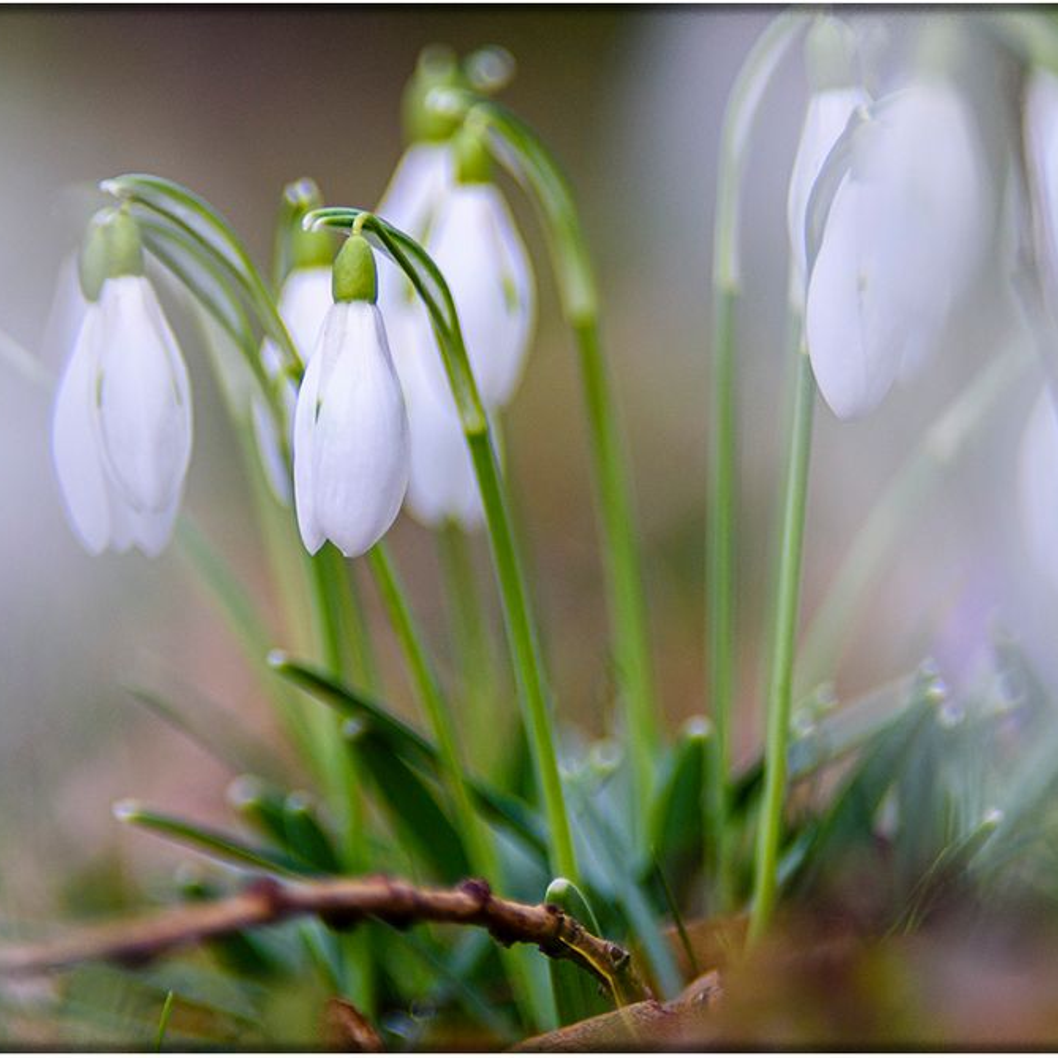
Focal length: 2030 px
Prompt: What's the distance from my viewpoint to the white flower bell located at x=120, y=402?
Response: 162 mm

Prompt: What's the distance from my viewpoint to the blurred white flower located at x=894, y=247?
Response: 156 mm

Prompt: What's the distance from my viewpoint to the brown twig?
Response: 141 mm

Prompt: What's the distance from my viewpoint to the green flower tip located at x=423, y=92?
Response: 194 mm

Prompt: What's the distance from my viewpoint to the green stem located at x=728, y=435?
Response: 186 mm

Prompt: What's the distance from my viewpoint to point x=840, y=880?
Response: 177 mm

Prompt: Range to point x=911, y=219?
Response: 159 mm

